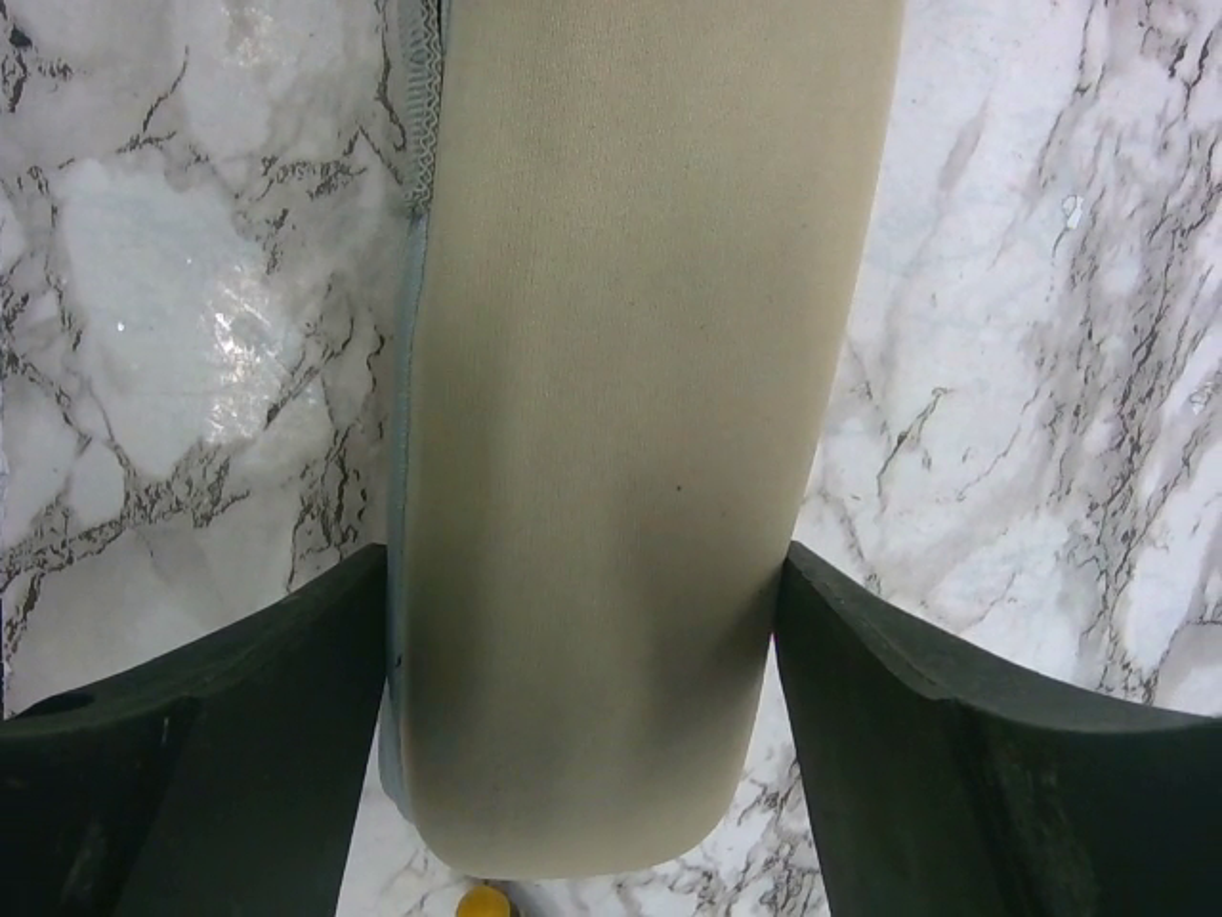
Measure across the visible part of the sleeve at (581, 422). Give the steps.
Real size ≈ 7.0 cm
Opposite edges: (400, 396), (812, 456)
Size in the image = √((812 - 400)² + (456 - 396)²) = 416 px
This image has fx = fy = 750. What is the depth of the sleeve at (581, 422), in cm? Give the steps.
Depth = focal length × real size / size in the image = 750 × 7.0 / 416 = 12.6 cm
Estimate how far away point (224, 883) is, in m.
0.080
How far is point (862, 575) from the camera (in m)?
0.193
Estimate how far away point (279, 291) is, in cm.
14.4
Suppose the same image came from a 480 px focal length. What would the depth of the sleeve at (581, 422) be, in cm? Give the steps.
Depth = focal length × real size / size in the image = 480 × 7.0 / 416 = 8.1 cm
